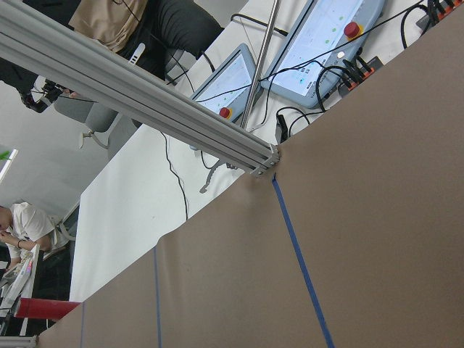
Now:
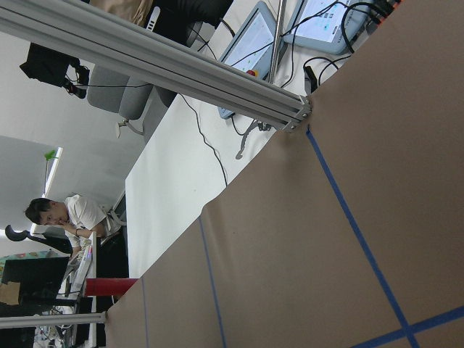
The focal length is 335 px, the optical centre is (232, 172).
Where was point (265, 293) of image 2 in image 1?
[212, 339]
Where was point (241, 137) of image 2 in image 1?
[207, 171]
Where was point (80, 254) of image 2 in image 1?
[19, 266]
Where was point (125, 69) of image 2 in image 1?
[99, 98]
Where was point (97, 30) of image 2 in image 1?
[76, 56]
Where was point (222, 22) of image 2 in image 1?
[203, 55]
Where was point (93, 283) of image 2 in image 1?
[27, 303]
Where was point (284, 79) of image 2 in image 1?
[257, 121]
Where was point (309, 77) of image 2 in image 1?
[280, 124]
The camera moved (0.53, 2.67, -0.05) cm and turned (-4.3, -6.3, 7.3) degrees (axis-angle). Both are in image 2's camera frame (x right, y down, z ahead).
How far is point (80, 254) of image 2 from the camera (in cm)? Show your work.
Same point in image 1: (19, 266)
Lens distortion: small
Corrected for the turn = (19, 266) rotated by (4.3, 6.3, -7.3) degrees = (82, 257)
Disparity in y = 257 − 254 = 3 px, too small to triangulate
Estimated depth ≈ 221.2 cm
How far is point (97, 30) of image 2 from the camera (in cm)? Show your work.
Same point in image 1: (76, 56)
Lens distortion: small
Corrected for the turn = (76, 56) rotated by (4.3, 6.3, -7.3) degrees = (101, 52)
Disparity in y = 52 − 30 = 22 px
Pixels from centre = 52 − 172 = -120 px
Depth = (focal length × move down − pixels from centre × move ahead) ÷ disparity = (335 × 2.67 − (-120) × (-0.05)) ÷ 22 = (894.45 − 6) ÷ 22 = 888.45 ÷ 22 = 40.4 cm
